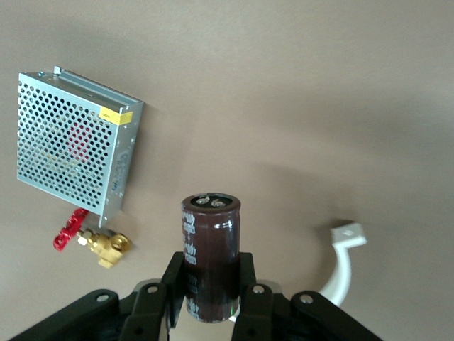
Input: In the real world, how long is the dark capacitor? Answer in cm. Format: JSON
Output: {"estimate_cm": 6.7}
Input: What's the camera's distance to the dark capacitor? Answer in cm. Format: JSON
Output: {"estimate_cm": 13.3}
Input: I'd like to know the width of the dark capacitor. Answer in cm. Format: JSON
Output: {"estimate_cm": 2.8}
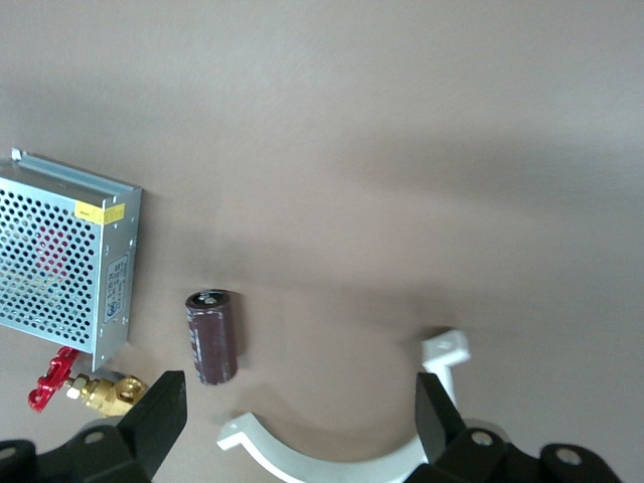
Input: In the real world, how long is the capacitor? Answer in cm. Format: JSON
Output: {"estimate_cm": 6.6}
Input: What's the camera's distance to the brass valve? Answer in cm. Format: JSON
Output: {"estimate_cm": 30.0}
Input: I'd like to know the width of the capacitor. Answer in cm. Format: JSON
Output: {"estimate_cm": 3.0}
